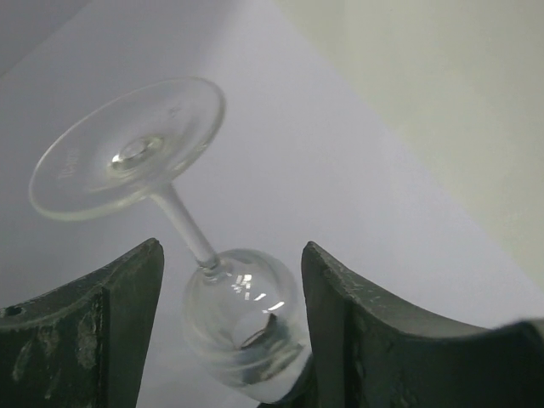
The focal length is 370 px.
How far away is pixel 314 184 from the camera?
25.19 inches

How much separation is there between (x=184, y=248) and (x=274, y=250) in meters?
0.151

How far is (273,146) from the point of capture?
638 millimetres

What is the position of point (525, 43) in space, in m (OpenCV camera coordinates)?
(0.525, -0.333, 0.795)

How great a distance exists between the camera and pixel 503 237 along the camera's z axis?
0.759 m

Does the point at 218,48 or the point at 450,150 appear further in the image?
the point at 450,150

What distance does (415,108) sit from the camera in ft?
2.494

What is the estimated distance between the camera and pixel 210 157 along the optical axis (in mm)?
627

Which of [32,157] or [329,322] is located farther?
[32,157]

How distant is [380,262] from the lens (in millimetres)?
638

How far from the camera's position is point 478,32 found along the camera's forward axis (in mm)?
786

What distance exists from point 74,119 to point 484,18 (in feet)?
2.747

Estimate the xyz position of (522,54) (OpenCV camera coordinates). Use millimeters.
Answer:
(517, -309, 793)

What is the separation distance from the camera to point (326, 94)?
65.5 centimetres

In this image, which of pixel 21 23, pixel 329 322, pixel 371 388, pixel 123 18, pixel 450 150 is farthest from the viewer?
pixel 450 150

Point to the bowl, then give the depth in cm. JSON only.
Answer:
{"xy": [249, 327], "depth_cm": 17.1}

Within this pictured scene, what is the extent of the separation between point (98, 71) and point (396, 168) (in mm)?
549

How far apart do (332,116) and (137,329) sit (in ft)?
1.943
